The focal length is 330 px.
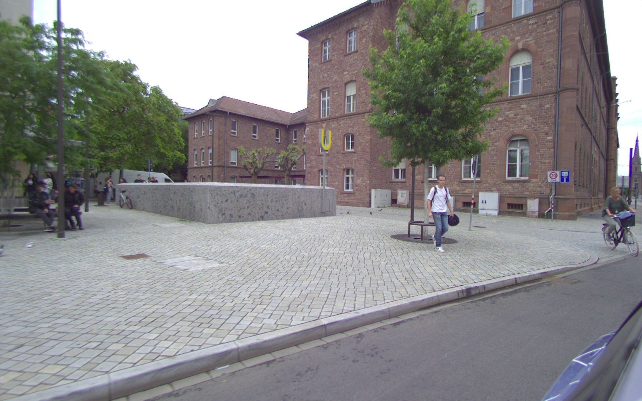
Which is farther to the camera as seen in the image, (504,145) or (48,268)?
(504,145)

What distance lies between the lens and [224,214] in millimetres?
13079

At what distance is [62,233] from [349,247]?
25.2ft

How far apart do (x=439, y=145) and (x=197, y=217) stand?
9.30 metres

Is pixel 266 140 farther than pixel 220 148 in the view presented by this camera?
Yes

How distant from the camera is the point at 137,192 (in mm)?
17689

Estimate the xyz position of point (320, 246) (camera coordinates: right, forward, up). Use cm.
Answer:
(10, 850, -123)

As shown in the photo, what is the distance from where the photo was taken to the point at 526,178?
20492 millimetres

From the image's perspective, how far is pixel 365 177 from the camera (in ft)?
83.4

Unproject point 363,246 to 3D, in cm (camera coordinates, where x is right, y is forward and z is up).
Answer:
(122, 858, -124)

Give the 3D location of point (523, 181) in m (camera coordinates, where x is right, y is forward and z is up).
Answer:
(12.76, 20.51, 0.87)

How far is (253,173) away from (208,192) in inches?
1160

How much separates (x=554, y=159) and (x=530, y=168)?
1.24 meters

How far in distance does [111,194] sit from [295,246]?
18.1 m

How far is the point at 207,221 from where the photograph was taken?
1261 cm

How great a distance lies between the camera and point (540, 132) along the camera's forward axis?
19.9 m

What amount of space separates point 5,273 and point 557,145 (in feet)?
78.9

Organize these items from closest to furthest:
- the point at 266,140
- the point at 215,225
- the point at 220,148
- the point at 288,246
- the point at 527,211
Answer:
1. the point at 288,246
2. the point at 215,225
3. the point at 527,211
4. the point at 220,148
5. the point at 266,140

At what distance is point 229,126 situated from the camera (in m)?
47.5

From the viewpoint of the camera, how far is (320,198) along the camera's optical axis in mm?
17152

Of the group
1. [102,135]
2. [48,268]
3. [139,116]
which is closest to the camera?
[48,268]

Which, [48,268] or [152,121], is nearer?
[48,268]

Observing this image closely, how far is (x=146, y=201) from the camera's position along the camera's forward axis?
55.2 feet
